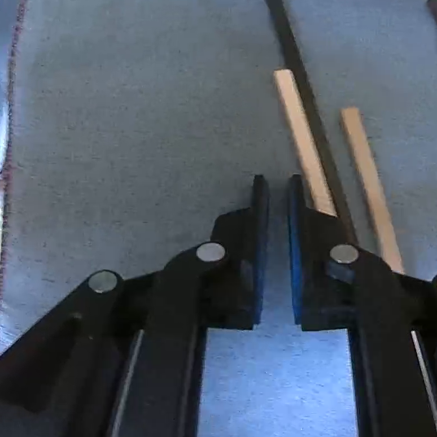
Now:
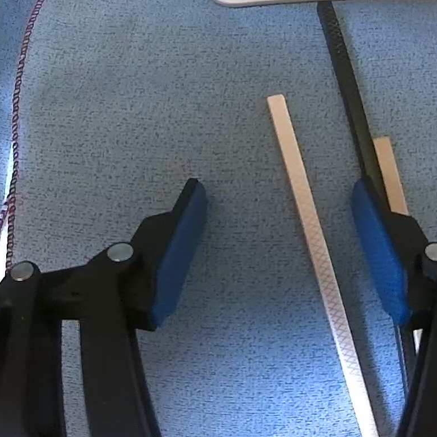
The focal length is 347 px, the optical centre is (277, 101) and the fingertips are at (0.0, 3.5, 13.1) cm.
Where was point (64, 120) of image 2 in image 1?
[62, 86]
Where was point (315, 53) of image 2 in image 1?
[304, 30]
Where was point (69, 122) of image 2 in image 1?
[67, 88]
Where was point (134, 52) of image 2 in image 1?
[128, 23]
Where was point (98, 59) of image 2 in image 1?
[94, 28]
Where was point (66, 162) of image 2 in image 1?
[66, 129]
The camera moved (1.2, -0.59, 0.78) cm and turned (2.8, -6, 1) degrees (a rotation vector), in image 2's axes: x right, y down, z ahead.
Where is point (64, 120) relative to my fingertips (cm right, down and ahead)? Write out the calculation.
In image 1: (62, 86)
Lens distortion: noticeable, but triangulation still works here
With the camera's turn undone = (62, 86) rotated by (-2.8, 6, -1) degrees = (109, 107)
Parallax in x = 109 − 64 = 45 px
Pixels from centre = 109 − 277 = -168 px
Depth = (focal length × move right − pixels from centre × move ahead) ÷ parallax = (347 × 1.2 − (-168) × 0.78) ÷ 45 = (416.4 − (-131.04)) ÷ 45 = 547.44 ÷ 45 = 12.2 cm
Right of the camera ≈ -8.7 cm
Down from the camera ≈ 0.8 cm
Offset = (right, down, depth) − fingertips = (-8.7, 0.8, 12.2) − (0.0, 3.5, 13.1) = (-8.7, -2.7, -0.9) cm
Is that point where the fingertips would close? no
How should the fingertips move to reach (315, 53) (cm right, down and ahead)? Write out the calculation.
In image 1: (304, 30)
Lens distortion: small
With the camera's turn undone = (304, 30) rotated by (-2.8, 6, -1) degrees = (339, 46)
Parallax in x = 339 − 315 = 24 px
Pixels from centre = 339 − 277 = 62 px
Depth = (focal length × move right − pixels from centre × move ahead) ÷ parallax = (347 × 1.2 − 62 × 0.78) ÷ 24 = (416.4 − 48.36) ÷ 24 = 368.04 ÷ 24 = 15.3 cm
Right of the camera = (x − centre x) × depth ÷ focal length = (315 − 277) × 15.3 ÷ 347 = 1.7 cm
Down from the camera = (y − centre y) × depth ÷ focal length = (53 − 101) × 15.3 ÷ 347 = -2.1 cm
Offset = (right, down, depth) − fingertips = (1.7, -2.1, 15.3) − (0.0, 3.5, 13.1) = (1.7, -5.6, 2.2) cm
Is that point where the fingertips would close? no
